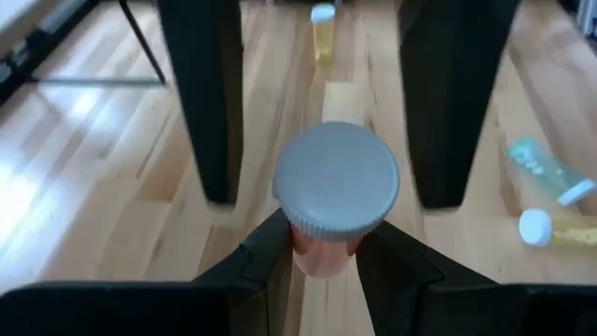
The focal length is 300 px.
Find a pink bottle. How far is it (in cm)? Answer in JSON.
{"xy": [337, 180], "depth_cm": 6.8}
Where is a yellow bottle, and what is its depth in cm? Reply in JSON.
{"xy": [326, 19], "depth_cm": 33.4}
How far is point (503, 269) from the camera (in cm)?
22.4
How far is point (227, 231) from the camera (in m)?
0.260
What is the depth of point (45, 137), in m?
0.343
